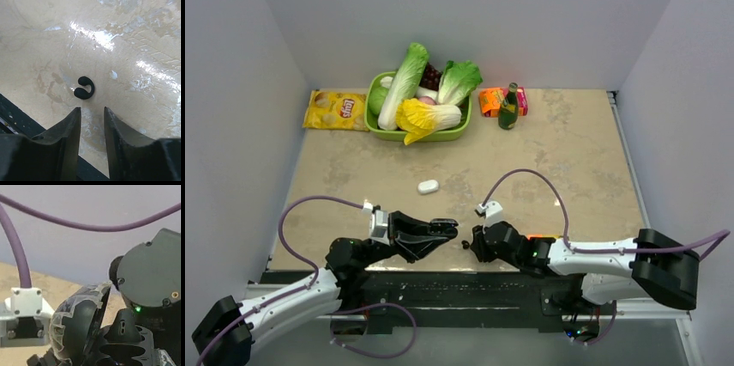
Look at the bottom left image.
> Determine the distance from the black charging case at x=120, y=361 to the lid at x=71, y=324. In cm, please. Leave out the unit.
2.6
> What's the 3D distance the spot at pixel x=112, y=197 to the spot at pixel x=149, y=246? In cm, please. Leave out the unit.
53.6
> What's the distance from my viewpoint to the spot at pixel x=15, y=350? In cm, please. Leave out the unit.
53.8
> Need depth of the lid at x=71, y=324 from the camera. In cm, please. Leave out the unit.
11.2
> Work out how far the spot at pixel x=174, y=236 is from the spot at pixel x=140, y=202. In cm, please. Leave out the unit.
52.0
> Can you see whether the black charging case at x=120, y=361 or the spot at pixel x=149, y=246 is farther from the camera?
spot at pixel x=149, y=246
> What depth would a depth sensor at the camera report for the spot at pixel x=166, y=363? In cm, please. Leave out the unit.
11.6
